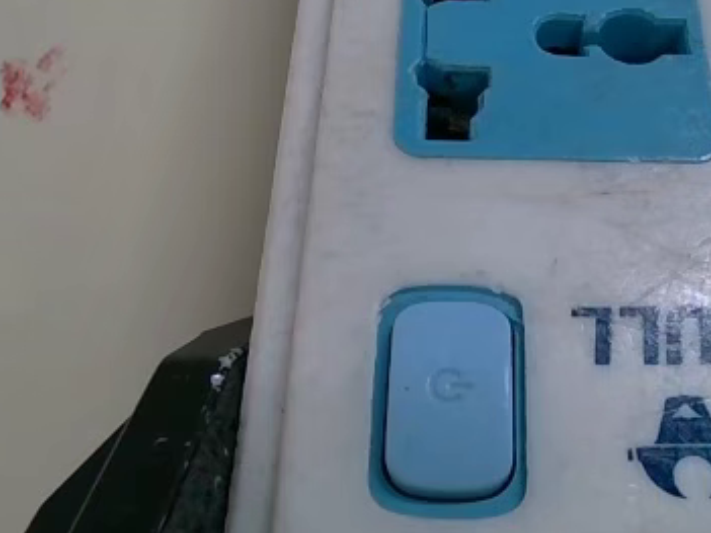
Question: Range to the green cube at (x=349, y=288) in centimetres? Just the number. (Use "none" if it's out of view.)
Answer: none

Question: Tell me the distance between the power strip at (x=564, y=240) and point (x=323, y=201). Give it in centimetres. Just the number. (Use "none" if it's out of view.)
Answer: 2.4

Question: the depth at point (x=223, y=398) in centimetres? Just the number.
Answer: 7.4

